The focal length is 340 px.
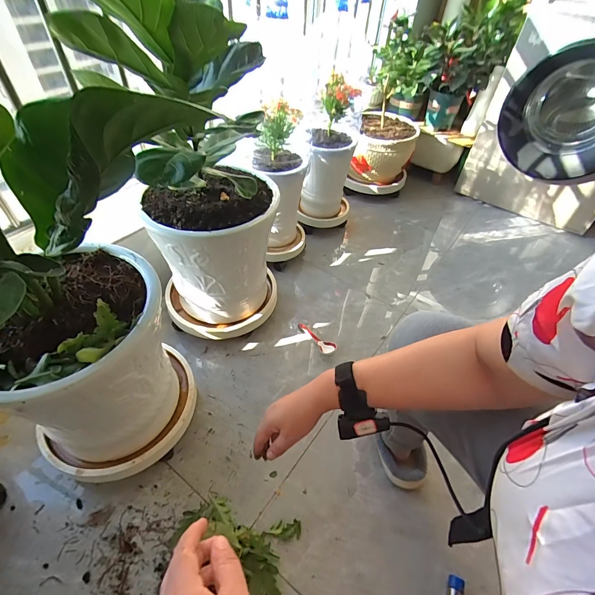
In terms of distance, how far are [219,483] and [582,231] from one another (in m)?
1.66

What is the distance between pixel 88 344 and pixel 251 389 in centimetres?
49.3

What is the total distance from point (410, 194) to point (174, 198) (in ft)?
3.86

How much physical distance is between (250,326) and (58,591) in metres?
0.67

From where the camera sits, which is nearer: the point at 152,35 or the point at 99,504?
the point at 152,35

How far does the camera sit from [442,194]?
5.346ft

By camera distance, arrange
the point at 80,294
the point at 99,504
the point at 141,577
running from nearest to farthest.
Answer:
1. the point at 80,294
2. the point at 141,577
3. the point at 99,504

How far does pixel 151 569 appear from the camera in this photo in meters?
0.66

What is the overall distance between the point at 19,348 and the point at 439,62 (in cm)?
157.9

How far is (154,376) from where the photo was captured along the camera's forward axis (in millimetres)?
694

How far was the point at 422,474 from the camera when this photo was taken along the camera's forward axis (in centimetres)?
77.3

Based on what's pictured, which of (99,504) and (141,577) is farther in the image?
(99,504)

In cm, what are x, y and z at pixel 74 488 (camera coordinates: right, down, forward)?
(-47.9, 41.0, 73.2)

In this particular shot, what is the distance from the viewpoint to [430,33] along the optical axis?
3.987 feet

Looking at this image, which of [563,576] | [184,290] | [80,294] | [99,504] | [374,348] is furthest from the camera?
[374,348]

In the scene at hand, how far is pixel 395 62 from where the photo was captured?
1.21 metres

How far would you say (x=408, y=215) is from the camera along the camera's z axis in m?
1.62

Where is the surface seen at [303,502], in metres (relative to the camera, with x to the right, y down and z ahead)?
(0.013, 0.460, 0.763)

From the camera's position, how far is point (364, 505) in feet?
2.51

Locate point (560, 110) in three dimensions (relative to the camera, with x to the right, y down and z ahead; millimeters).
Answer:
(1102, -784, 1425)

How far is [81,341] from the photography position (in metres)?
0.52

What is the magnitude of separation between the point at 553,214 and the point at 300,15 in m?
1.37

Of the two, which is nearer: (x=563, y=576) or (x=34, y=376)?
(x=563, y=576)
